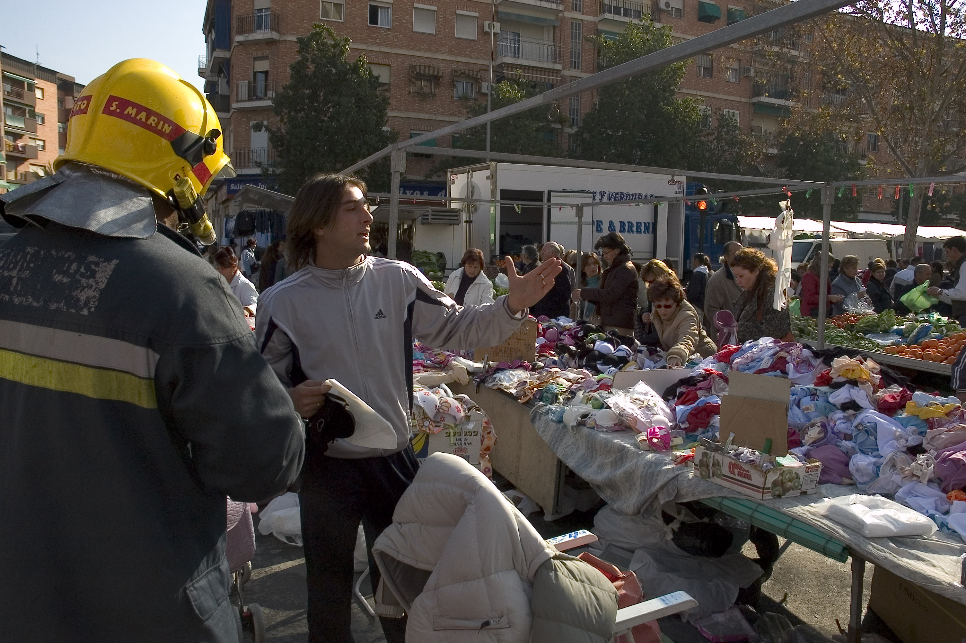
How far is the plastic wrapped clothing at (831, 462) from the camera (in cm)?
328.3
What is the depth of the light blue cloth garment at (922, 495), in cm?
293.9
